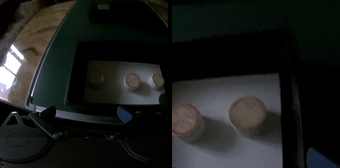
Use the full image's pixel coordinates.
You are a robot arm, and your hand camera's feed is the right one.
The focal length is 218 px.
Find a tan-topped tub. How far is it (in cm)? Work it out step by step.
Position in the image: (247, 114)
Opposite edges: (235, 101), (261, 128)
Span in the image = √((261 - 235)² + (128 - 101)²) = 37 px
Actual span ≈ 4.1 cm
Depth = focal length × actual span / span in the image = 218 × 4.1 / 37 = 24.2 cm
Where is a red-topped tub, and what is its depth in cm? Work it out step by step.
Position in the image: (184, 122)
Opposite edges: (172, 108), (198, 138)
Span in the image = √((198 - 172)² + (138 - 108)²) = 40 px
Actual span ≈ 4.6 cm
Depth = focal length × actual span / span in the image = 218 × 4.6 / 40 = 25.1 cm
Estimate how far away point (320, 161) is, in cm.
10.7
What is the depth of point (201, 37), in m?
0.34
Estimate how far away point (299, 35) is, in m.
0.30
